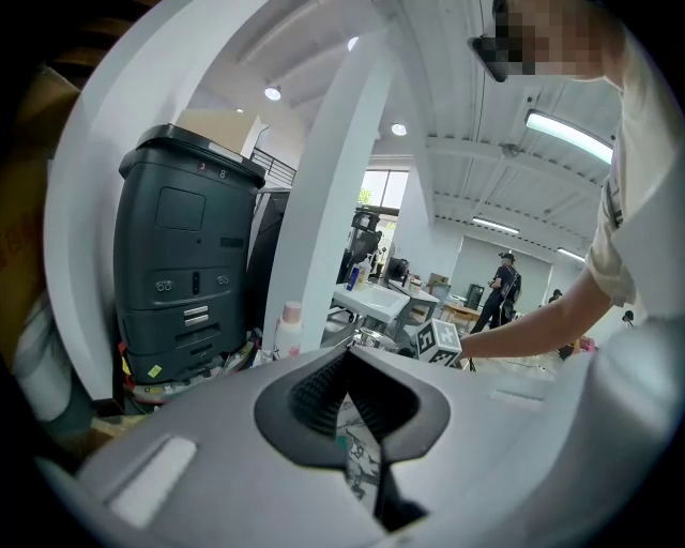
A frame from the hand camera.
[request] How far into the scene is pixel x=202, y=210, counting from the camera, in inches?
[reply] 16.6 in.
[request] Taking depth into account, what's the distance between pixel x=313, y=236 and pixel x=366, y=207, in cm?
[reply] 581.6 cm.
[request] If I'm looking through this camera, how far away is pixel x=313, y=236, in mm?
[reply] 580 mm.
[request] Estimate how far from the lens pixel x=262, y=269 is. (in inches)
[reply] 36.0 in.
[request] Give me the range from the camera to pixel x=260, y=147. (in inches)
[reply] 166.9 in.
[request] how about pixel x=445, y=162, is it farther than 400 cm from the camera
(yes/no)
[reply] No.
